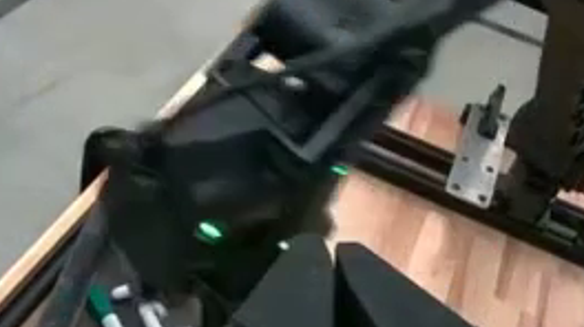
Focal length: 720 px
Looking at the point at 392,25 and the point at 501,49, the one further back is the point at 501,49.
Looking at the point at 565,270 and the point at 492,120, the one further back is the point at 492,120.
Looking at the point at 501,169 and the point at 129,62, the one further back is the point at 129,62.
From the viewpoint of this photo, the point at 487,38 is 283 cm away.
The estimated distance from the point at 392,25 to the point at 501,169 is 57 cm.
